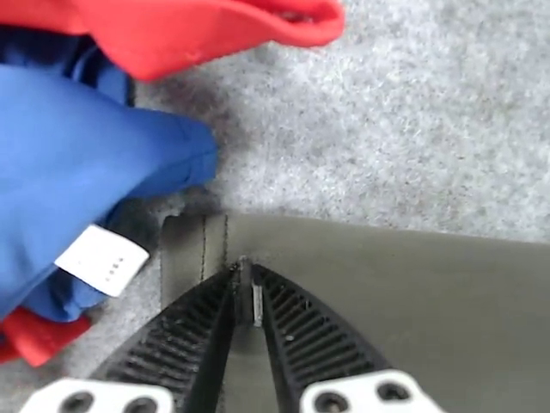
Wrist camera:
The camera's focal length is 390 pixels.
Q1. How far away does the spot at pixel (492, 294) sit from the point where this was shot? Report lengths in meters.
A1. 0.123

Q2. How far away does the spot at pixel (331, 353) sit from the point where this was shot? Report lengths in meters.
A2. 0.087

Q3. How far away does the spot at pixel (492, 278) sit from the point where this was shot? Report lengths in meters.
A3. 0.123

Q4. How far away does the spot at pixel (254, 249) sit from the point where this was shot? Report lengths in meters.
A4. 0.123

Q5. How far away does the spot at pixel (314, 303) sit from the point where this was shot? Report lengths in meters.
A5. 0.103

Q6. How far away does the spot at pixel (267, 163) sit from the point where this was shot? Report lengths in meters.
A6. 0.124

